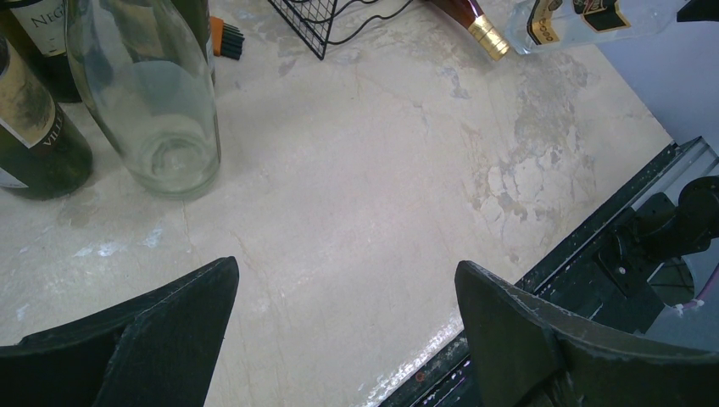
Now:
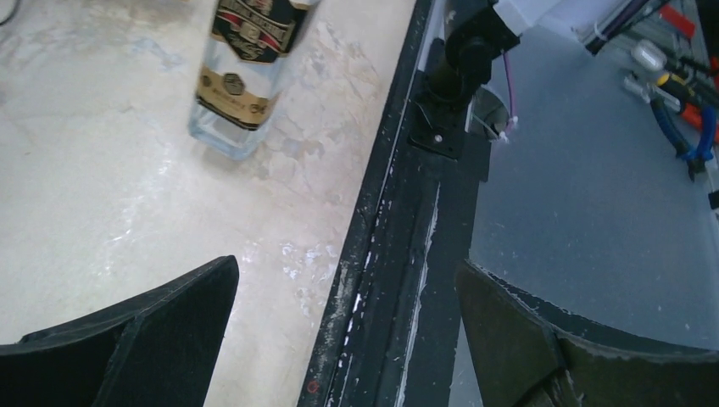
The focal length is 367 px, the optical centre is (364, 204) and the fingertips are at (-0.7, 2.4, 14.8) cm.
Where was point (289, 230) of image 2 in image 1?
[471, 255]
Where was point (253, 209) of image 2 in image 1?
[457, 223]
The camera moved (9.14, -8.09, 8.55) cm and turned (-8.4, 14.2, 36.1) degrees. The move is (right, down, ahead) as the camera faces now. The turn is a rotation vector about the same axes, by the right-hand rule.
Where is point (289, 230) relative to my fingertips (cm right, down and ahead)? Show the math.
Same point in image 1: (471, 255)
Lens distortion: small
Without the rotation = (471, 255) rotated by (8.4, -14.2, -36.1) degrees = (376, 161)
Disparity in x = 376 - 289 = 87 px
Pixels from centre = 376 - 364 = 12 px
Depth = (focal length × move right - pixels from centre × move ahead) / disparity = (367 × 9.14 - 12 × 8.55) / 87 = (3354.38 - 102.6) / 87 = 3251.78 / 87 = 37.4 cm
Right of the camera = (x - centre x) × depth / focal length = (289 - 364) × 37.4 / 367 = -7.6 cm
Down from the camera = (y - centre y) × depth / focal length = (230 - 204) × 37.4 / 367 = 2.6 cm
Offset = (right, down, depth) - fingertips = (-7.6, 2.6, 37.4) - (-0.7, 2.4, 14.8) = (-6.9, 0.2, 22.6) cm
Between the fingers? no
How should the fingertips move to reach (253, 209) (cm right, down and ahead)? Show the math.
Same point in image 1: (457, 223)
Lens distortion: small
Without the rotation = (457, 223) rotated by (8.4, -14.2, -36.1) degrees = (347, 143)
Disparity in x = 347 - 253 = 94 px
Pixels from centre = 347 - 364 = -17 px
Depth = (focal length × move right - pixels from centre × move ahead) / disparity = (367 × 9.14 - (-17) × 8.55) / 94 = (3354.38 - (-145.35)) / 94 = 3499.73 / 94 = 37.2 cm
Right of the camera = (x - centre x) × depth / focal length = (253 - 364) × 37.2 / 367 = -11.3 cm
Down from the camera = (y - centre y) × depth / focal length = (209 - 204) × 37.2 / 367 = 0.5 cm
Offset = (right, down, depth) - fingertips = (-11.3, 0.5, 37.2) - (-0.7, 2.4, 14.8) = (-10.6, -1.9, 22.4) cm
Between the fingers? no
